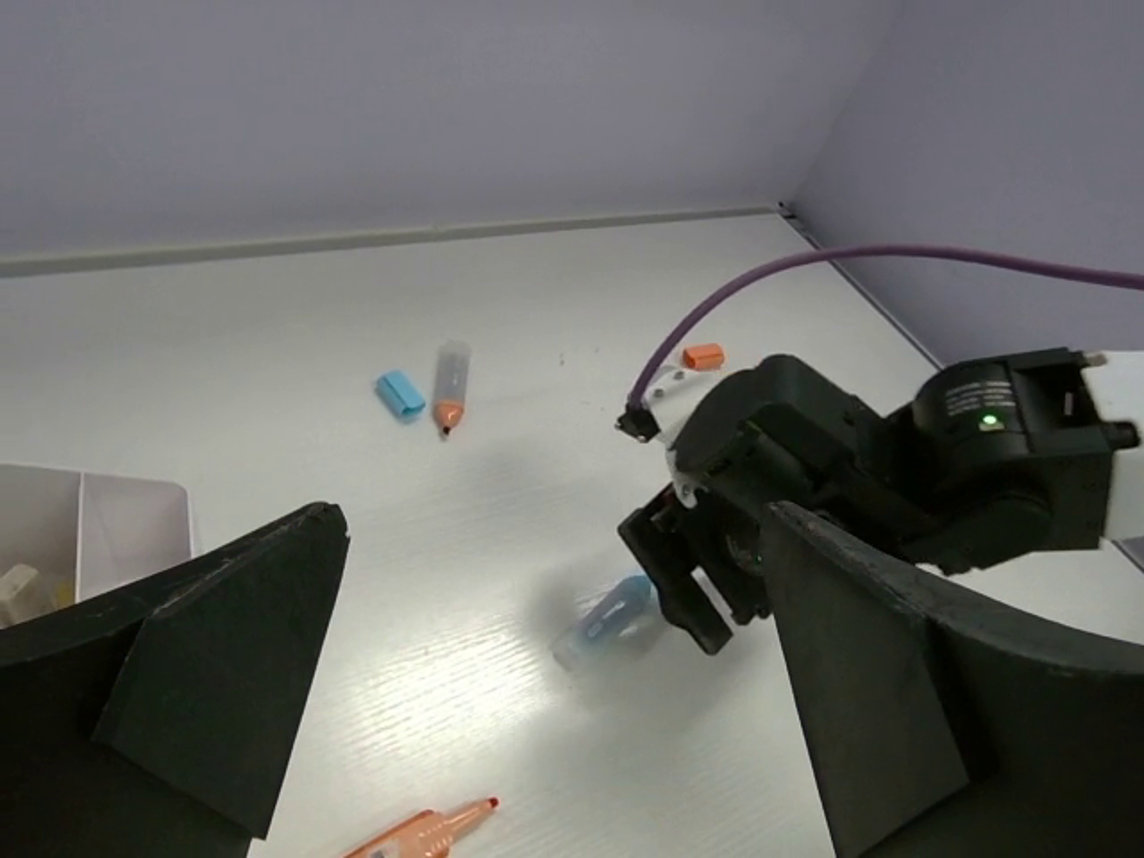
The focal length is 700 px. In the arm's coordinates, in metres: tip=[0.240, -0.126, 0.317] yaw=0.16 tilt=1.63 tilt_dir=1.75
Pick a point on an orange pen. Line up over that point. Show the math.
Orange pen: pixel (422, 830)
Going straight down, the gripper lands at: (417, 850)
Error right in the picture ~ 0.000 m
Error up in the picture ~ 0.008 m
Picture right, in the arm's axes = (cos(yaw), sin(yaw)) = (cos(0.16), sin(0.16)) = (0.987, 0.159)
Picture up, in the arm's axes = (-sin(yaw), cos(yaw)) = (-0.159, 0.987)
Move = error right * picture right + error up * picture up = 0.000 * (0.987, 0.159) + 0.008 * (-0.159, 0.987) = (-0.001, 0.008) m
Target = tip + move = (0.240, -0.126) + (-0.001, 0.008) = (0.239, -0.118) m
Distance to move = sqrt((-0.001)**2 + 0.008**2) = 0.008 m
Already lined up (within 0.02 m)? 0.008 < 0.02, so yes
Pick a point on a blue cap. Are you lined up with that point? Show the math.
Blue cap: pixel (399, 394)
Going straight down, the gripper lands at: (417, 850)
Error right in the picture ~ -0.064 m
Error up in the picture ~ 0.312 m
Picture right, in the arm's axes = (cos(yaw), sin(yaw)) = (cos(0.16), sin(0.16)) = (0.987, 0.159)
Picture up, in the arm's axes = (-sin(yaw), cos(yaw)) = (-0.159, 0.987)
Move = error right * picture right + error up * picture up = -0.064 * (0.987, 0.159) + 0.312 * (-0.159, 0.987) = (-0.113, 0.298) m
Target = tip + move = (0.240, -0.126) + (-0.113, 0.298) = (0.127, 0.172) m
Distance to move = sqrt((-0.113)**2 + 0.298**2) = 0.319 m
Lined up (within 0.02 m)? 0.319 >= 0.02, so no
